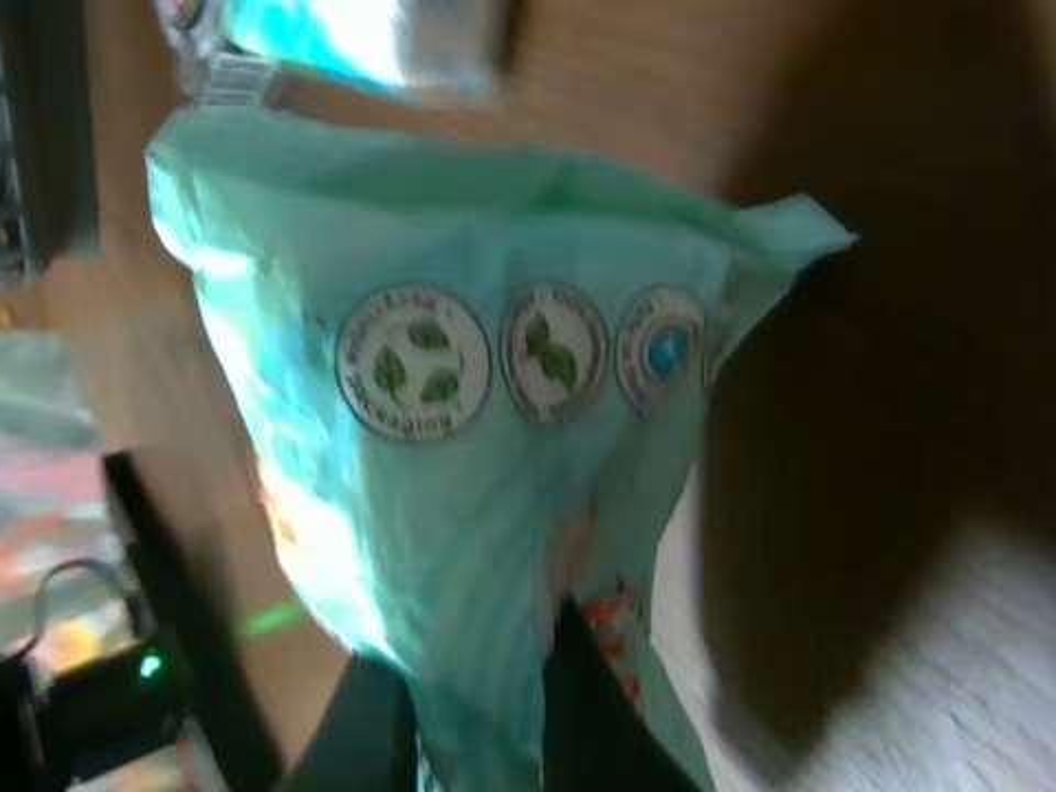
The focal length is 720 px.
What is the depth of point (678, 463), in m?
0.09
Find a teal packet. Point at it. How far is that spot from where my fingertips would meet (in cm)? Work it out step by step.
Where the fingertips would meet: at (449, 655), depth: about 9.5 cm
Teal packet: at (480, 306), depth: about 6.9 cm
Forward = object depth - fingertip depth = 6.9 - 9.5 = -2.6 cm
Right of the fingertips: about 0.3 cm
Down from the fingertips: about -4.3 cm
Total distance = sqrt(forward^2 + right^2 + down^2) = sqrt((-2.6)^2 + 0.3^2 + (-4.3)^2) = 5.0 cm
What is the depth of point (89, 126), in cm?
43.2
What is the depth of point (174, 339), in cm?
36.6
